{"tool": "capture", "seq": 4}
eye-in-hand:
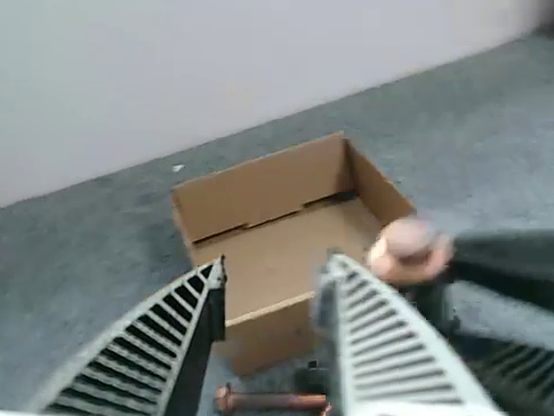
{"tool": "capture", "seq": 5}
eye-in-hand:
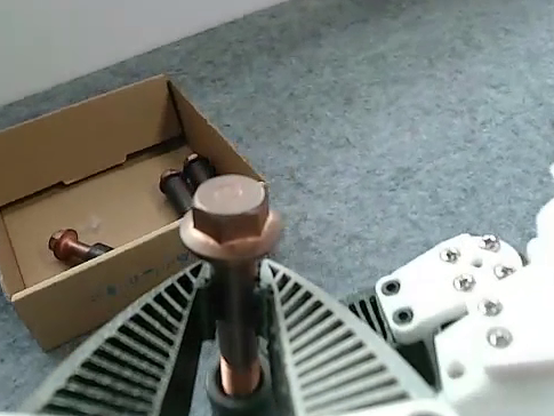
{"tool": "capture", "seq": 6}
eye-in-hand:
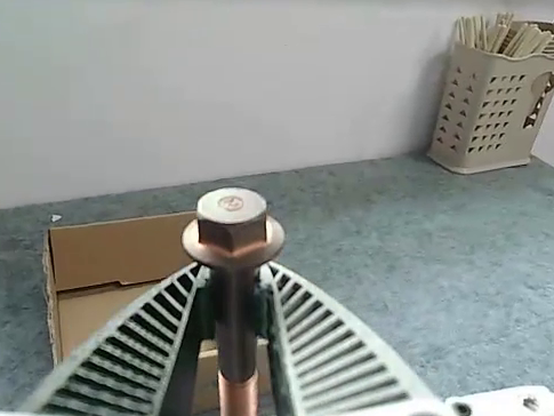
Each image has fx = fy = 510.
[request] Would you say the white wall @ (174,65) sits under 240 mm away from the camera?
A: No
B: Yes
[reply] A
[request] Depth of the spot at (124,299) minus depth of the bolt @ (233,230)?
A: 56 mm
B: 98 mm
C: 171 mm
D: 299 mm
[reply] D
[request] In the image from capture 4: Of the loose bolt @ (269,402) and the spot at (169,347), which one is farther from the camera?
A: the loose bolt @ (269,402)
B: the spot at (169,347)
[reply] A
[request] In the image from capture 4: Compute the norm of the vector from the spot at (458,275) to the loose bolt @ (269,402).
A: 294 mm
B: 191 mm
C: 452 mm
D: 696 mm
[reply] B
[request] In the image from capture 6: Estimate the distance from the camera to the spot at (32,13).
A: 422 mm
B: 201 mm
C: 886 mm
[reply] A
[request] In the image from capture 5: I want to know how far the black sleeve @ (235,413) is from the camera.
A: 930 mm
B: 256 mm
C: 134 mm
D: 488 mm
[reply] C
